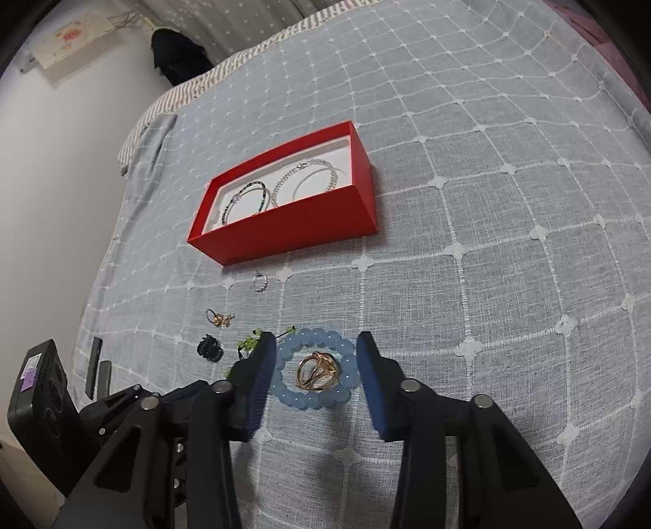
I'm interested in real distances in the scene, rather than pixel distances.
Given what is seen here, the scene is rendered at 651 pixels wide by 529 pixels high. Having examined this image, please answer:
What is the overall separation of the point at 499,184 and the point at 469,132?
0.275 feet

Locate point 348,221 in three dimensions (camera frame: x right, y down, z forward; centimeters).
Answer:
(2.4, -4.1, 18.8)

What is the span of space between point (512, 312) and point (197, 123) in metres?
0.935

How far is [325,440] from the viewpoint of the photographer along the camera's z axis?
0.458 ft

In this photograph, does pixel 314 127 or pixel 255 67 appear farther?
pixel 255 67

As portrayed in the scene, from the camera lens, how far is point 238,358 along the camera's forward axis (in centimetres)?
20.6

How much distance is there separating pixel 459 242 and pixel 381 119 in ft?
0.695

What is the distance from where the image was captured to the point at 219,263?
268 mm

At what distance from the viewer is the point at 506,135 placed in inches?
6.62

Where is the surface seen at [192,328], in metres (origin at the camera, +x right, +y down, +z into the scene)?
(-0.143, 0.063, 0.254)

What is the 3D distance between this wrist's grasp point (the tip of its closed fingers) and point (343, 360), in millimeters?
42

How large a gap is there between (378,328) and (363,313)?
0.016 m

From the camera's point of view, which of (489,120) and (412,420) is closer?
(412,420)

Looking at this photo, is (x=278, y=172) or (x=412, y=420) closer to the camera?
(x=412, y=420)

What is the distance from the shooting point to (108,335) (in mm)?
402

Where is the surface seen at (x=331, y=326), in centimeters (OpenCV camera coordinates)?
(1.0, 3.9, 17.9)

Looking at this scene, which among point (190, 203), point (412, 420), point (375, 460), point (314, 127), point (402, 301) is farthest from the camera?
point (190, 203)

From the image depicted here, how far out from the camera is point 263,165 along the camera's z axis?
0.813ft

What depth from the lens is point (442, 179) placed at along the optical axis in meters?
0.188

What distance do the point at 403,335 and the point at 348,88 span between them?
0.446m

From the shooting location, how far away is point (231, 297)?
9.64 inches

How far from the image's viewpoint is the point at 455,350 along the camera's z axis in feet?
0.423

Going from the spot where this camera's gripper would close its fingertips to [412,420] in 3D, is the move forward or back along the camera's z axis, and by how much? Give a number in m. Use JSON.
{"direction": "back", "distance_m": 0.066}

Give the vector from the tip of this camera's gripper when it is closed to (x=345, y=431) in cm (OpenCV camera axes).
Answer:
(1.6, 6.5, 0.8)

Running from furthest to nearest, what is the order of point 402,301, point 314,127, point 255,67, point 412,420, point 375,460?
point 255,67
point 314,127
point 402,301
point 375,460
point 412,420

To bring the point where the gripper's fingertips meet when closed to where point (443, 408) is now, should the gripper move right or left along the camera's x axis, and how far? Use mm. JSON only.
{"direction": "right", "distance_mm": 42}

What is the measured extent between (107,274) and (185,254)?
50.2 centimetres
